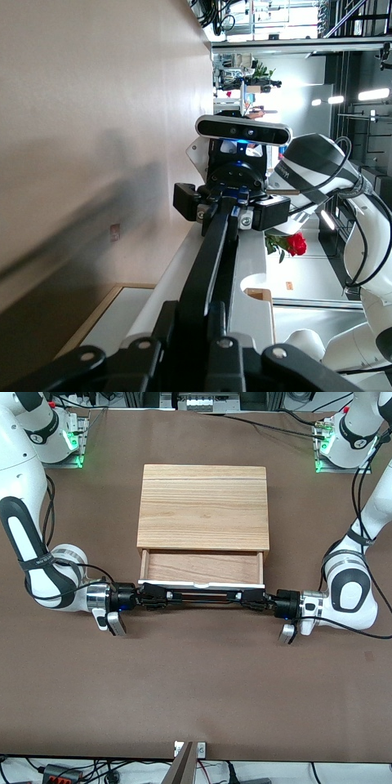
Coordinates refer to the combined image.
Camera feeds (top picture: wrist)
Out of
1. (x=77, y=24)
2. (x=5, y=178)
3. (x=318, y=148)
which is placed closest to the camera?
(x=5, y=178)

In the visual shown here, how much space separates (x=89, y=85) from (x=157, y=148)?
10.42 inches

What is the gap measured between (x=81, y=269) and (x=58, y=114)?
16.3cm

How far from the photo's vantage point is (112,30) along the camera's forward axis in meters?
0.41

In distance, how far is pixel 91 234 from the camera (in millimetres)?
368

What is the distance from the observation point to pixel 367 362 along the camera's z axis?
635mm

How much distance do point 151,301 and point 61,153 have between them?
187 mm

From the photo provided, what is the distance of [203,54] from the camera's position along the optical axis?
1.16 metres

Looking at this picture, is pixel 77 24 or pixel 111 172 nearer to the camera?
pixel 77 24

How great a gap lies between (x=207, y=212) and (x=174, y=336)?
0.13m

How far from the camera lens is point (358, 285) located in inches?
20.95

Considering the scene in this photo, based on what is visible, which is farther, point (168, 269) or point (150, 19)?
point (150, 19)

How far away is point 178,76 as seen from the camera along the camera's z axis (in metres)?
0.78

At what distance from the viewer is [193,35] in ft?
3.17

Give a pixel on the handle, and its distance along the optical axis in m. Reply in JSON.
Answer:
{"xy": [220, 245], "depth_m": 0.196}

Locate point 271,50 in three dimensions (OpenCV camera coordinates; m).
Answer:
(0.327, -0.630, 1.352)

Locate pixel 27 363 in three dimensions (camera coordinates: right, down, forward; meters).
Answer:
(-0.139, 0.139, 0.265)

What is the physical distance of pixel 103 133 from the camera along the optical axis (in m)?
0.39
